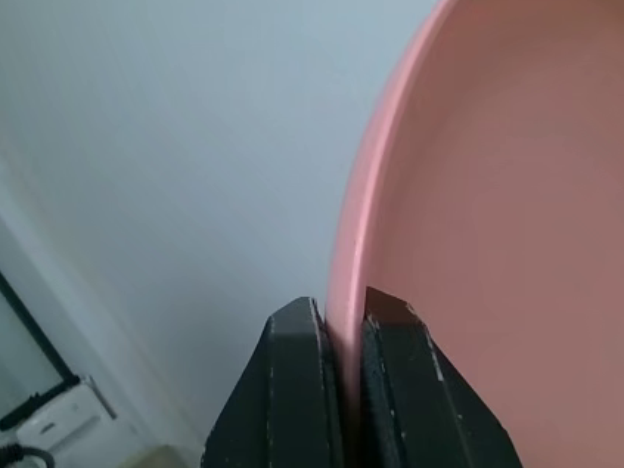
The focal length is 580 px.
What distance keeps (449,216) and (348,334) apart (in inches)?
2.09

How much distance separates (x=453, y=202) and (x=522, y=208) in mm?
25

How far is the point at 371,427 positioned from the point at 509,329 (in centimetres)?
7.5

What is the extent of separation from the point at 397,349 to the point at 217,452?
2.6cm

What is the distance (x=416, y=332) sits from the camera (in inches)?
3.03

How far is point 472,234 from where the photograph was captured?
0.13 meters

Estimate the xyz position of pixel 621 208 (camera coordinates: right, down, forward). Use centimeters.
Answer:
(8.8, -0.7, 16.8)

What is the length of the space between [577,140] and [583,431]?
0.250ft

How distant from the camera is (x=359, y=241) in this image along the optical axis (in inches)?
3.21

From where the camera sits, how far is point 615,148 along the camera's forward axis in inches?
6.56

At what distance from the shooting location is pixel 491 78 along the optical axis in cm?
13.2

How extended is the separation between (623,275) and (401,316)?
0.11m

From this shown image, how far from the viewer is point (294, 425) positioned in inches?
2.51

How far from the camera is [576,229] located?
15.4 cm

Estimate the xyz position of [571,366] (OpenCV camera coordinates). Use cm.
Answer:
(6.7, 3.4, 14.9)

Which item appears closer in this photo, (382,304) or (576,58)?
(382,304)

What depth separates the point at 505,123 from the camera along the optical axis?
0.14 metres

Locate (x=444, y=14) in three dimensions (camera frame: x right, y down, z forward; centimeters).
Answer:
(2.2, -3.6, 9.9)

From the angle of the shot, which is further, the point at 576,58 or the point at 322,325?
the point at 576,58

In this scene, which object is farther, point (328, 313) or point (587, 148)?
point (587, 148)

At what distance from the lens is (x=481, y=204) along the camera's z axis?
0.430 ft
